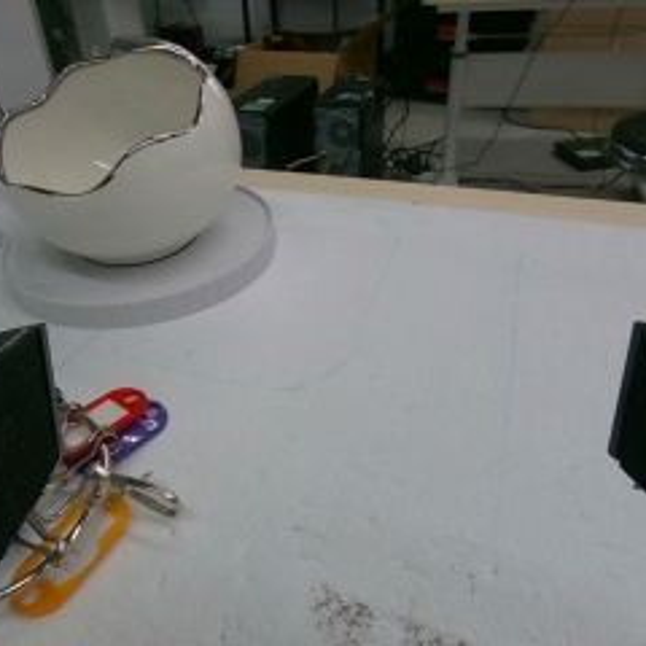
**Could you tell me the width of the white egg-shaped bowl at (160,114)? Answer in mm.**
125 mm.

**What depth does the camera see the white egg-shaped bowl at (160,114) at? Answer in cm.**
35.5 cm.

